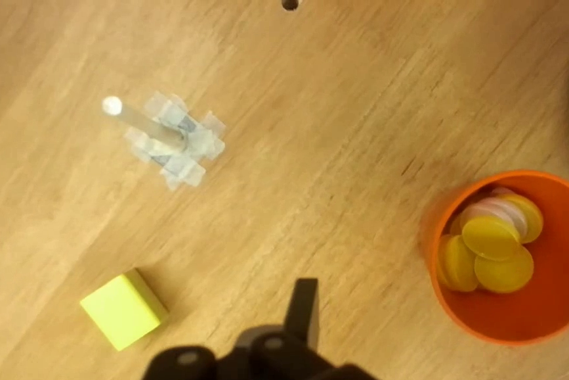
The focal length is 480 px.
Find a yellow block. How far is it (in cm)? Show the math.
Location: (123, 311)
Endpoints: (105, 283), (144, 336)
Size in the image = sqrt((144 - 105)^2 + (336 - 283)^2) = 66 px
Real size: about 3.5 cm
Distance from the camera = focal length * real size / size in the image = 480 * 3.5 / 66 = 25.5 cm
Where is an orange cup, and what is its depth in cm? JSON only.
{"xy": [566, 256], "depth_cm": 23.0}
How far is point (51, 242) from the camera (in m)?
0.278
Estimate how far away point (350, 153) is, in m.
0.277
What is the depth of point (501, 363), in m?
0.303
